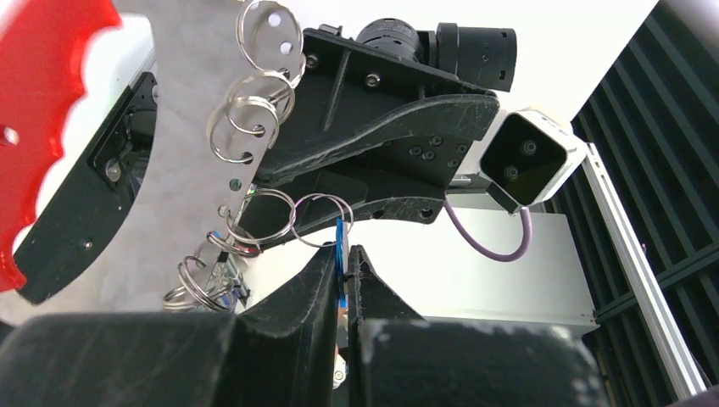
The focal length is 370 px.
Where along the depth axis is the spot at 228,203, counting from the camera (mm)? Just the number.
134
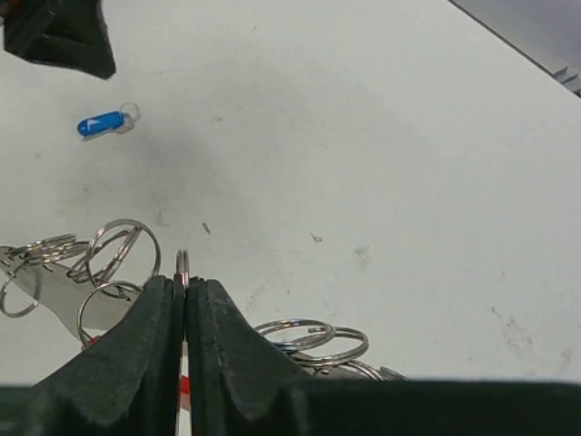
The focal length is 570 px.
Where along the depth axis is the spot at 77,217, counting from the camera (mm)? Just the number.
486
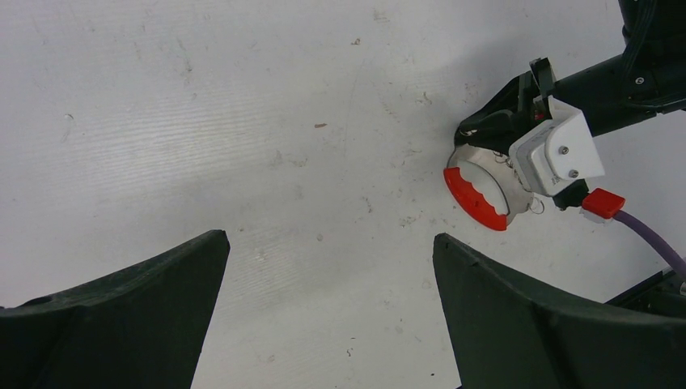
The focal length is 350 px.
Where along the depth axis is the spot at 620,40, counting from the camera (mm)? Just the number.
495
